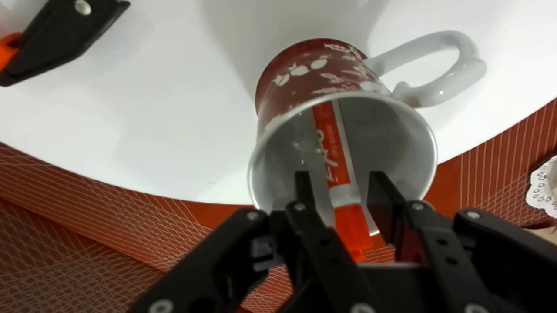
Is the marker seen at (334,143) or the surface at (120,240) the nearer one?

marker seen at (334,143)

how far away is the surface at (320,267) from the camera in this shot
(Unit: m) Digits only.

0.086

Depth-wise, how much farther is the surface at (398,28) than the surface at (195,276) (m)? Digits only.

0.122

So how far away from us is the surface at (192,263) in this picture (m)? Digits only.

0.094

Given 0.04 m, is the surface at (462,263) nearer the camera than that?

No

what's the real distance the marker seen at (334,143) to the surface at (120,240)
(Unit: m) Digits only.

0.670

